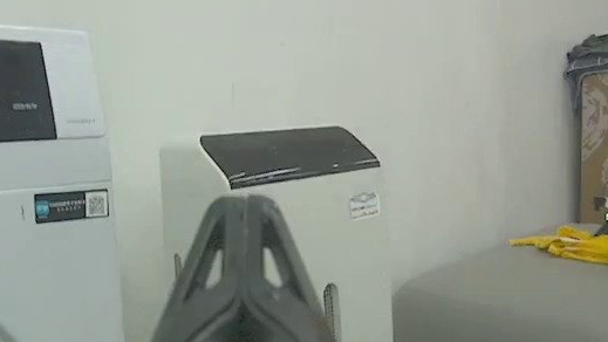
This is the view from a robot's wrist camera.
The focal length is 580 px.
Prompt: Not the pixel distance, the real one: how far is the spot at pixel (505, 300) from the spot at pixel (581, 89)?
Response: It comes to 1.412 meters.

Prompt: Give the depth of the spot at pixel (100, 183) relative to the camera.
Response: 0.487 meters from the camera.

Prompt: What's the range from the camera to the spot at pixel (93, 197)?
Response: That's 0.479 meters.

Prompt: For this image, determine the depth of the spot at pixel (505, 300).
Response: Looks like 1.297 meters.

